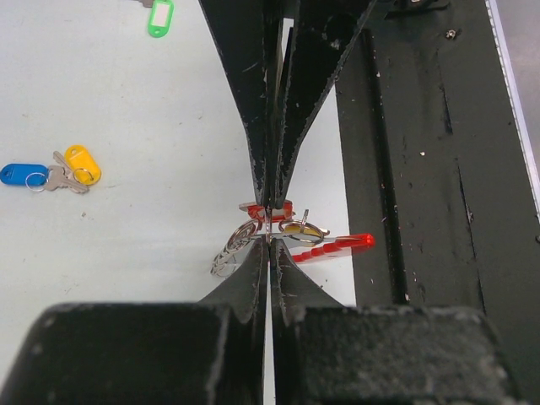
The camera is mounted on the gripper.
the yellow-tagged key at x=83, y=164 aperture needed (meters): 0.02
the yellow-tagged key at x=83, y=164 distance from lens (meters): 0.31
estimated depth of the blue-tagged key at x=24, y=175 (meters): 0.32
